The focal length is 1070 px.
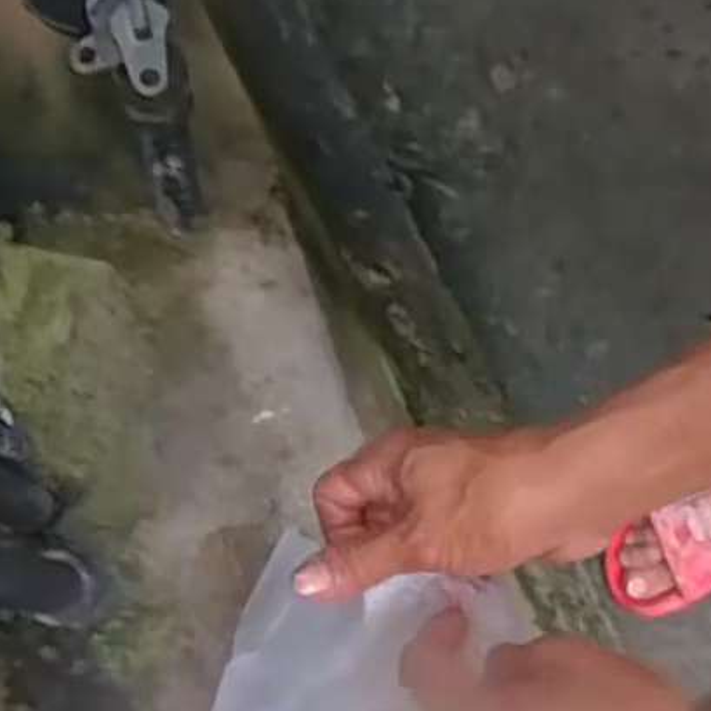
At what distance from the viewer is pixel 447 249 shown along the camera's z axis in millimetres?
1046

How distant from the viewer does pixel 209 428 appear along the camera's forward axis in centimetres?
63.8

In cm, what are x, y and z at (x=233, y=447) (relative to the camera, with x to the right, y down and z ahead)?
(-7.3, 5.6, 63.5)

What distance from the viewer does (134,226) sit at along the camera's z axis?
26.62 inches

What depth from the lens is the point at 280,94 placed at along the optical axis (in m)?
0.985

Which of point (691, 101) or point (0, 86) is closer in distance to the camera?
point (0, 86)

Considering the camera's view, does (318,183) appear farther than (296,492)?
Yes

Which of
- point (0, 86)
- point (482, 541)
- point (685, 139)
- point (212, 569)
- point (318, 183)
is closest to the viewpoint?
point (482, 541)

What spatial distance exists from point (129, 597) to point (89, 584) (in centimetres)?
7.2

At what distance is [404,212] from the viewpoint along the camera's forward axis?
0.970 metres

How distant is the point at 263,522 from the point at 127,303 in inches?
6.21

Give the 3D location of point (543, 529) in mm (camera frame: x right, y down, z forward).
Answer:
(71, 67, 409)

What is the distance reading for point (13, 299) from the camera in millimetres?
649

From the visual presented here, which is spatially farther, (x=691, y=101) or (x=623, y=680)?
(x=691, y=101)

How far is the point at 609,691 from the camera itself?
1.166 feet

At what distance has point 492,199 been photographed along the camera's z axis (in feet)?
3.559

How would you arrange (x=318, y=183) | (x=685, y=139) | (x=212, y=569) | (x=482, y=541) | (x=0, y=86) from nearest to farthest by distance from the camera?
(x=482, y=541)
(x=212, y=569)
(x=0, y=86)
(x=318, y=183)
(x=685, y=139)

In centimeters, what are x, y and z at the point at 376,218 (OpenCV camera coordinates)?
(1.7, -11.8, 96.0)

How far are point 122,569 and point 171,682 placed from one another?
7.0 cm

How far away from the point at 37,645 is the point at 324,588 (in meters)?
0.245

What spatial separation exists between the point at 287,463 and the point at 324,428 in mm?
32

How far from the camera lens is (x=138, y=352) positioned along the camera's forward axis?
2.113 feet

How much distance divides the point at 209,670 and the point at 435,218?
57.8 cm
